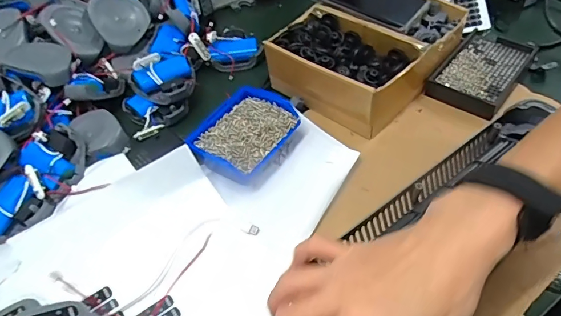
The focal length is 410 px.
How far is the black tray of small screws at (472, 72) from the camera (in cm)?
54.1
